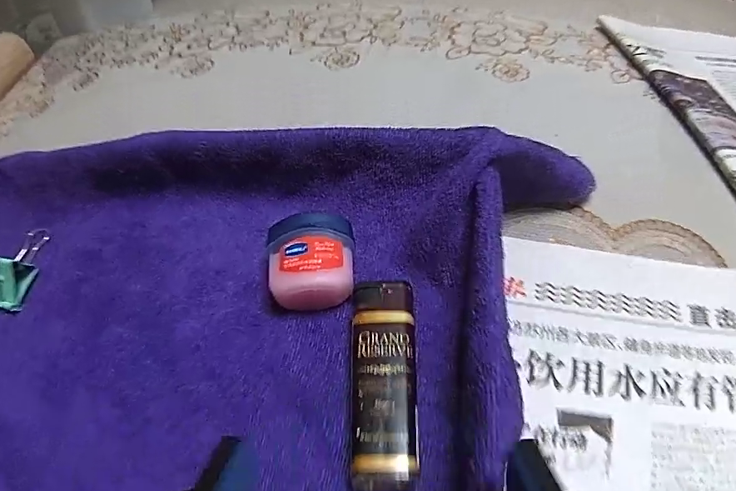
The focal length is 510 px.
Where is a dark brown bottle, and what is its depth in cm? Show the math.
Position in the image: (385, 387)
Edge pixels: (350, 388), (415, 388)
Apparent size = 415 - 350 = 65 px
Physical size ≈ 2.2 cm
Distance from the camera = focal length × physical size / apparent size = 510 × 2.2 / 65 = 17.3 cm
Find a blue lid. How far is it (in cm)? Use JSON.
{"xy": [300, 225], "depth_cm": 19.8}
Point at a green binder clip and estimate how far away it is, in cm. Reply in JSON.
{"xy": [2, 280], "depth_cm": 20.9}
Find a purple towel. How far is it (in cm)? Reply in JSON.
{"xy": [136, 416], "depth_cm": 18.2}
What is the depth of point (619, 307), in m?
0.197
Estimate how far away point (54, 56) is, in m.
0.390
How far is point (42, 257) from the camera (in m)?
0.232
